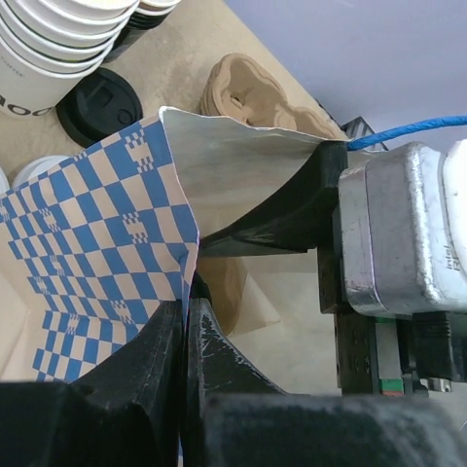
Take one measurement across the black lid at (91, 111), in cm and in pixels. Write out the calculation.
Real size ≈ 8.4 cm
Edges: (64, 130), (130, 86)
Apparent size = √((130 - 64)² + (130 - 86)²) = 79 px
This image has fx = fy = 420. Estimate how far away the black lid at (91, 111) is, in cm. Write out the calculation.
Distance from the camera = focal length · real size / apparent size = 420 · 8.4 / 79 = 44.7 cm
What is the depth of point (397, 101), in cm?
66.4
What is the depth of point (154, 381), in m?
0.077
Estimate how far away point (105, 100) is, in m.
0.417
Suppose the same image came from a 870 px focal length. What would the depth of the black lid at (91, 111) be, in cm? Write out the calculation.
Distance from the camera = focal length · real size / apparent size = 870 · 8.4 / 79 = 92.5 cm
